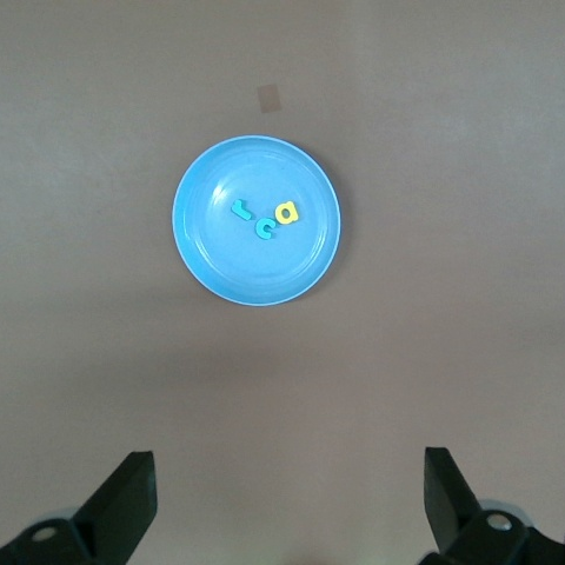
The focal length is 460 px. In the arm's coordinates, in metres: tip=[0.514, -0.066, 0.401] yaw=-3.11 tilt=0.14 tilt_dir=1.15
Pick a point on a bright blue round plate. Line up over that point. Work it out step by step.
Bright blue round plate: pixel (256, 218)
Going straight down, the gripper lands at: (333, 267)
Gap right in the image ≈ -0.093 m
Gap up in the image ≈ 0.062 m
Image right, in the arm's axes = (cos(yaw), sin(yaw)) = (cos(-3.11), sin(-3.11)) = (-1.000, -0.032)
Image up, in the arm's axes = (-sin(yaw), cos(yaw)) = (0.032, -1.000)
Move = gap right × image right + gap up × image up = -0.093 × (-1.000, -0.032) + 0.062 × (0.032, -1.000) = (0.095, -0.059) m
Target = tip + move = (0.514, -0.066) + (0.095, -0.059) = (0.609, -0.125) m
Length of the move = √(0.095² + (-0.059)²) = 0.112 m
Lined up before the move (within 0.02 m)? 0.112 ≥ 0.02, so no
